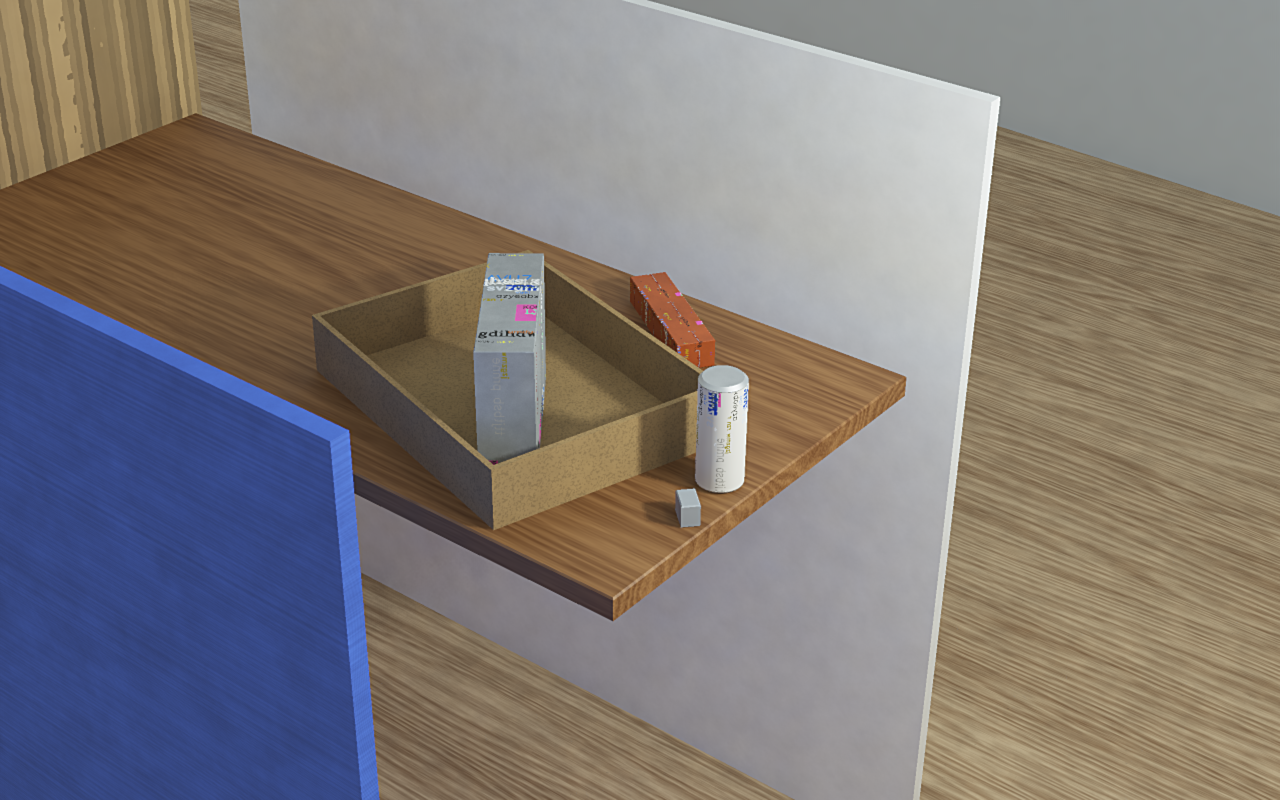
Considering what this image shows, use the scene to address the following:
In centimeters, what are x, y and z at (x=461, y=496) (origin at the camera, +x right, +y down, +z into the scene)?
(-19.0, 10.3, 203.1)

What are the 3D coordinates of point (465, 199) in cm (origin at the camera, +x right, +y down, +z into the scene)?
(-25.8, -29.6, 281.2)

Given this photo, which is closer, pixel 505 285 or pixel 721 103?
pixel 505 285

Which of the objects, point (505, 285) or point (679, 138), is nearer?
point (505, 285)

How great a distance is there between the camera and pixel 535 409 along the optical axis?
2.011 meters

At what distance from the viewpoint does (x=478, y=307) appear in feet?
7.748

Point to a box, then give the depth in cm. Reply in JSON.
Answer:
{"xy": [510, 357], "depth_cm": 197.7}

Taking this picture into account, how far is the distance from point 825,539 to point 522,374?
783 mm

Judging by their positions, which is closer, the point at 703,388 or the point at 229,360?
the point at 703,388

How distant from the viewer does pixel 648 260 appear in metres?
2.629

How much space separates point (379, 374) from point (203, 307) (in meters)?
0.394

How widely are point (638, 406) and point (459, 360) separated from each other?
238mm

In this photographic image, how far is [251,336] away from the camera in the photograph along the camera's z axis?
2.335 meters

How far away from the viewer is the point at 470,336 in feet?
7.659

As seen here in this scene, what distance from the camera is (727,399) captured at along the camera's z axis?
198.5cm

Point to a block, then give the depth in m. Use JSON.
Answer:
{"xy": [687, 508], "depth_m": 1.984}

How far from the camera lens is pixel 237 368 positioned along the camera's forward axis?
2.269m

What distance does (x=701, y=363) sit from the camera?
227.8 cm

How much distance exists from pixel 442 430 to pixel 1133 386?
2.307m
